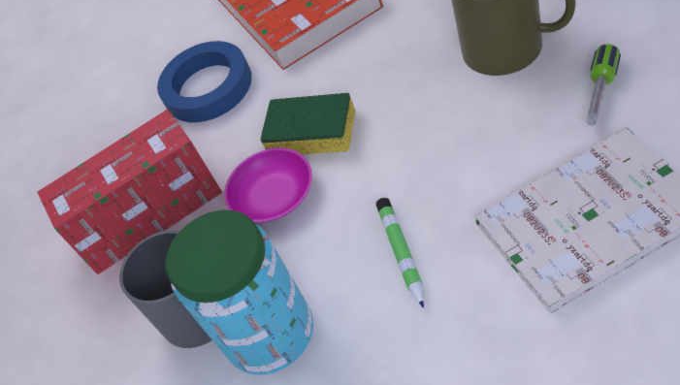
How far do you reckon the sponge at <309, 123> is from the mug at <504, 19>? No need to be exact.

23 centimeters

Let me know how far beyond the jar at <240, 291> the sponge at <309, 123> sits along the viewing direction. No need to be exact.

24 centimeters

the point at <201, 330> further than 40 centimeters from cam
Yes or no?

yes

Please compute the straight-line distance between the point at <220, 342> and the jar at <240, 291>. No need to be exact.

8 centimeters

